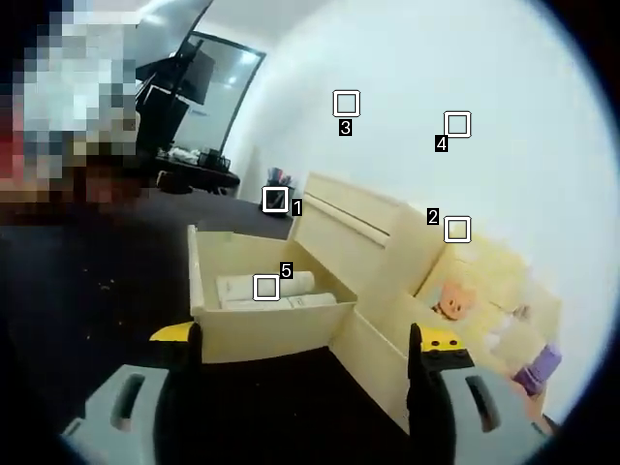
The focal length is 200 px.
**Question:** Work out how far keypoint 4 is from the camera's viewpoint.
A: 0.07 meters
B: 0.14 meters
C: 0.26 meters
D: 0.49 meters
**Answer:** C: 0.26 meters

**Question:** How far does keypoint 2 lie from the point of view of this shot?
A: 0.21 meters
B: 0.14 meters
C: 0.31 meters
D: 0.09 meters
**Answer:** A: 0.21 meters

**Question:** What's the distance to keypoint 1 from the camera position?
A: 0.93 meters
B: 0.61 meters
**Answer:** B: 0.61 meters

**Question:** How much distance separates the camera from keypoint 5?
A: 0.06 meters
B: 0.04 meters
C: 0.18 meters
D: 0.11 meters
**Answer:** C: 0.18 meters

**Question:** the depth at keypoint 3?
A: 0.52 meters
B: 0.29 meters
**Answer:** A: 0.52 meters

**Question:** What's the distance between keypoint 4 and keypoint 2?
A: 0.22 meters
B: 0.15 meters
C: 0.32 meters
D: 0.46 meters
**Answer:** A: 0.22 meters

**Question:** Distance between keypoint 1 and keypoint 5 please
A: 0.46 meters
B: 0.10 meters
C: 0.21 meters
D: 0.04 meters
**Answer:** A: 0.46 meters

